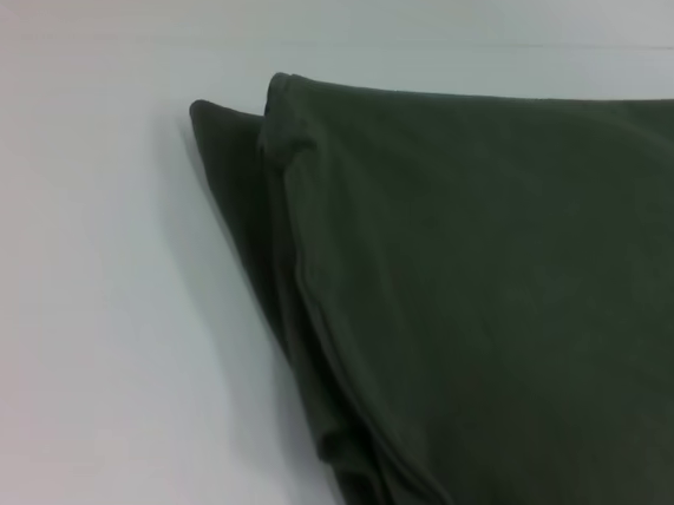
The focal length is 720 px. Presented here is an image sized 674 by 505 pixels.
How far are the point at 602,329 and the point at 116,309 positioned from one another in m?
0.19

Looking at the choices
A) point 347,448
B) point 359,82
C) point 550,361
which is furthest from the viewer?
point 359,82

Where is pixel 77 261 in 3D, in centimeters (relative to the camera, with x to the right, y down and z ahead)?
(-8.8, 0.3, 24.1)

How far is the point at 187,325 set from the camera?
23.7 centimetres

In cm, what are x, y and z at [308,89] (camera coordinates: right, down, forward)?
(-1.3, -7.8, 34.2)

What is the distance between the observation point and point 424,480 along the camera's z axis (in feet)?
0.71

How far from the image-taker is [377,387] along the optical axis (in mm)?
239

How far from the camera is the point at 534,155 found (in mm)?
363

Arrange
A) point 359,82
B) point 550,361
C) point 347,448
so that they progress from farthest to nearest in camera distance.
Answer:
point 359,82 → point 550,361 → point 347,448

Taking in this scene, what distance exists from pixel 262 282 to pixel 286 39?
16.8cm

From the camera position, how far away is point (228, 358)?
23.3cm

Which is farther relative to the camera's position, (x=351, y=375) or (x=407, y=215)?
(x=407, y=215)

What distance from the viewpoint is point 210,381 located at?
8.88 inches

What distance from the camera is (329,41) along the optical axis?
1.265 ft

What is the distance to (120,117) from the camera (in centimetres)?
29.7

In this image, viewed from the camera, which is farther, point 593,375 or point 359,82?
point 359,82

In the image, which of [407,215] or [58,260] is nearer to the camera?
[58,260]

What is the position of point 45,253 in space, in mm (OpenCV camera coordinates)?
(-98, 0, 240)

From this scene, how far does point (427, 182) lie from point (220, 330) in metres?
0.13

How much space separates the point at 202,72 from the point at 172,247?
0.369ft

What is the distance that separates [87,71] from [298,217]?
11.8cm

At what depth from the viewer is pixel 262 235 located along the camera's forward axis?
0.27 metres

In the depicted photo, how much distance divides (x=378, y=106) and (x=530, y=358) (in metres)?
0.14
